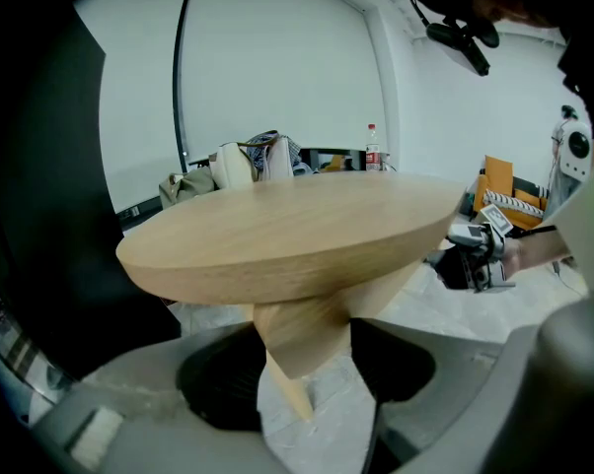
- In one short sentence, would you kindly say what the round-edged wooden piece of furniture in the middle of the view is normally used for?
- It is normally used as a surface for putting things on, or as a seat.
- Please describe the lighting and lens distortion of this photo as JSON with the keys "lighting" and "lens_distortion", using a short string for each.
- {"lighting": "bright indoor light", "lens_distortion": "strong wide-angle fisheye curvature"}
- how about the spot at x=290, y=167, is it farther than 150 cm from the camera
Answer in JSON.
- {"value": false}
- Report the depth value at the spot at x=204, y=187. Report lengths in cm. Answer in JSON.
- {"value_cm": 56.2}
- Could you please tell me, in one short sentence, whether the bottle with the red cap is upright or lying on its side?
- The bottle is standing upright.
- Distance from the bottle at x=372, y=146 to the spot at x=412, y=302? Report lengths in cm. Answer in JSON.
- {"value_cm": 68.9}
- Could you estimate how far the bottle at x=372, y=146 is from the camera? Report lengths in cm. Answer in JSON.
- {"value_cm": 57.3}
